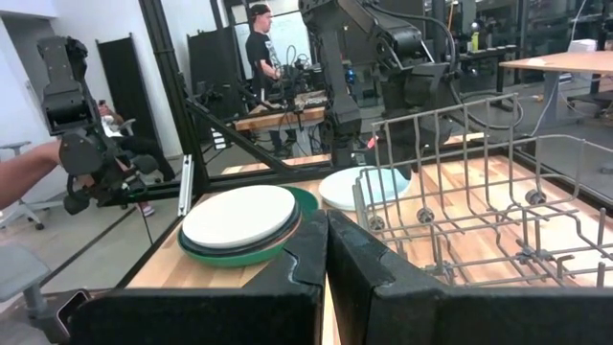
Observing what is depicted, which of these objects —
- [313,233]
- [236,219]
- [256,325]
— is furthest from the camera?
[236,219]

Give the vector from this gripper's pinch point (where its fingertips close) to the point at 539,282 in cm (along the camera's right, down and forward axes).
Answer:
(24.7, 10.4, 23.1)

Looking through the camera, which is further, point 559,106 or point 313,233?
point 559,106

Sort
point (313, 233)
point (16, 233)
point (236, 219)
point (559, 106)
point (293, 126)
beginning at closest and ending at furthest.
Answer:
point (313, 233), point (236, 219), point (293, 126), point (16, 233), point (559, 106)

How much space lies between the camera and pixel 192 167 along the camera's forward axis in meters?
0.771

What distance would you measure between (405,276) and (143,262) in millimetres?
579

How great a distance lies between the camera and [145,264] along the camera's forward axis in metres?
0.530

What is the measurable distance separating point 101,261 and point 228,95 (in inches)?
60.47

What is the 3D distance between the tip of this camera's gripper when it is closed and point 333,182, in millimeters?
570

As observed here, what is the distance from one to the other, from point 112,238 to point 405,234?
274.3cm

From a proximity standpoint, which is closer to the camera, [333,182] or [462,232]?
[462,232]

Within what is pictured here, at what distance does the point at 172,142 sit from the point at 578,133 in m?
4.211

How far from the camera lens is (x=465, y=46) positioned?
368.0 cm

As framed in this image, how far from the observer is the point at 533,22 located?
11.651 feet

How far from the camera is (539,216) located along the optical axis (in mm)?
425

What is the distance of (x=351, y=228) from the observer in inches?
3.48

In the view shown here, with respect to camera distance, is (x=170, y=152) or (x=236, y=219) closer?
(x=236, y=219)

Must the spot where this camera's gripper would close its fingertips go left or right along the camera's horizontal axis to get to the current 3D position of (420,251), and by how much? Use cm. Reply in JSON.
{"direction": "right", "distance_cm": 14.8}

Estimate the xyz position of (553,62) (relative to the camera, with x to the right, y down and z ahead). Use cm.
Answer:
(229.5, -99.2, 286.6)

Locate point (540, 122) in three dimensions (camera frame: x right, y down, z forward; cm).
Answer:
(248.8, -50.6, 327.3)

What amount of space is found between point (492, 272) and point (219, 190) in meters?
0.620

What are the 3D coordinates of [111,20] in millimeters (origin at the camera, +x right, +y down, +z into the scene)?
(-2271, -1755, 3643)

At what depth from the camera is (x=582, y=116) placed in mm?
3282

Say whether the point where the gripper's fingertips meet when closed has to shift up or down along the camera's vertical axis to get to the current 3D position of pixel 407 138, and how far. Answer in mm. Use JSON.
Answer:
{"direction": "up", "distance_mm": 71}

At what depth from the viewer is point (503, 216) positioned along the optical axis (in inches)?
18.23

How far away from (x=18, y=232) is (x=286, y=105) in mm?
2947

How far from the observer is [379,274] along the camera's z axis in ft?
0.210
